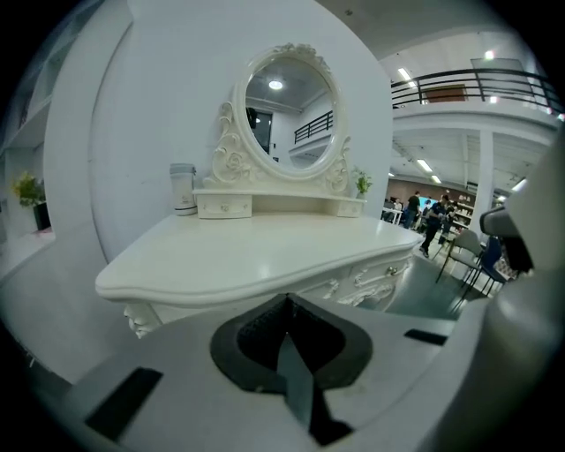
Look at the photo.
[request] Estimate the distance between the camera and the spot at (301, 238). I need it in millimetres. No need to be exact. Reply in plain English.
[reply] In this image, the depth of the spot at (301, 238) is roughly 323 millimeters.
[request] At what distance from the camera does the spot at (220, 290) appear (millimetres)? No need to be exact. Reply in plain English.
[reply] From the lens, the spot at (220, 290) is about 148 millimeters away.
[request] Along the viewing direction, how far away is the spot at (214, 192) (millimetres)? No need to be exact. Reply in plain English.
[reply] The estimated depth of the spot at (214, 192) from the camera is 360 millimeters.
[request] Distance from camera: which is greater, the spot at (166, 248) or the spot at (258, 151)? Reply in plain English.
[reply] In terms of distance to the camera, between the spot at (166, 248) and the spot at (258, 151) the larger belongs to the spot at (258, 151).
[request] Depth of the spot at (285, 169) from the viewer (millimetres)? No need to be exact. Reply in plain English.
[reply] The distance from the camera to the spot at (285, 169) comes out to 535 millimeters.
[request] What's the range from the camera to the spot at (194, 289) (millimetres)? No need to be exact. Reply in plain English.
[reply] From where the picture was taken, the spot at (194, 289) is about 140 millimeters away.
